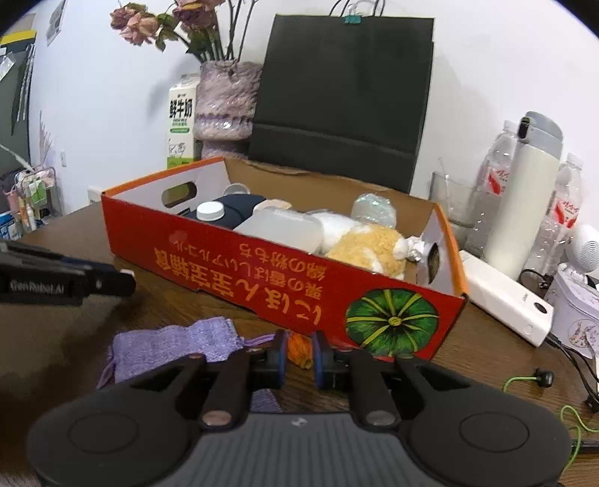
[request] Is pixel (263,211) more in the foreground than pixel (356,309)? (yes/no)
[reply] no
[request] how far away is pixel (129,340) from the camera in this shot
(Unit: centimeters)
[reply] 15.9
[request] Which one's nearer, pixel (71,316) or pixel (449,81)?
[reply] pixel (71,316)
[request] is pixel (469,102) further away than 75 cm from cam
(yes/no)
[reply] no
[request] How far back from the lens is pixel (316,86)? (Unit: centimeters)
[reply] 33.2
